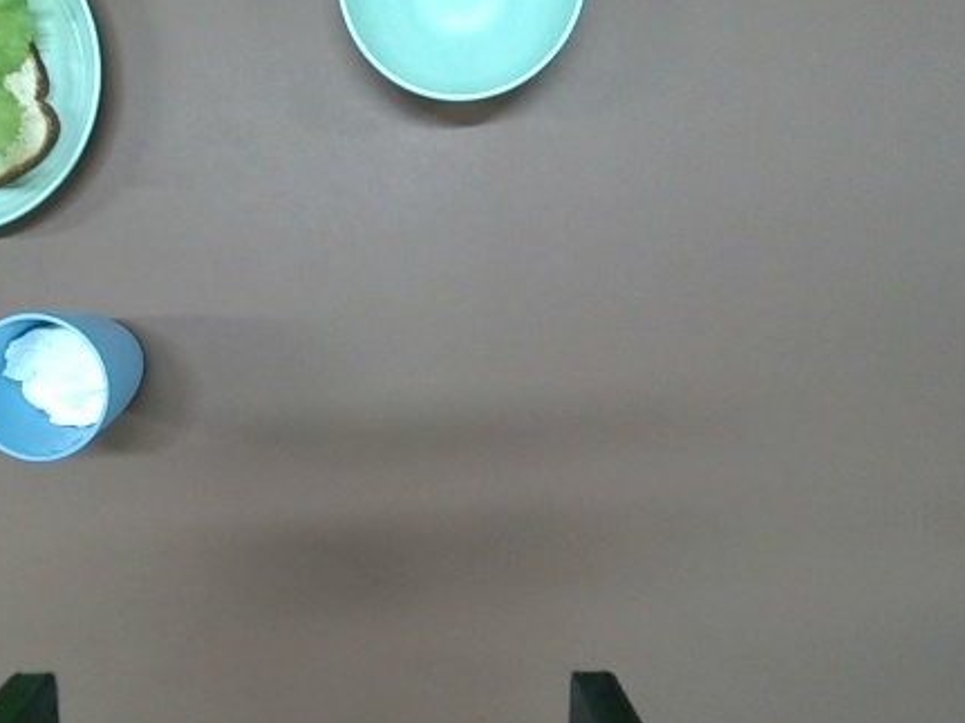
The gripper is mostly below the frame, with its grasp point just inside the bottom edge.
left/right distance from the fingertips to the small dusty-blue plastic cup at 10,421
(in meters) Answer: The side offset from the fingertips to the small dusty-blue plastic cup at 10,421 works out to 0.201 m left.
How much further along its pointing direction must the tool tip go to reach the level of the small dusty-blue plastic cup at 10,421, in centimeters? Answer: The remaining forward travel before the fingers are even with the small dusty-blue plastic cup at 10,421 is 34.1 cm.
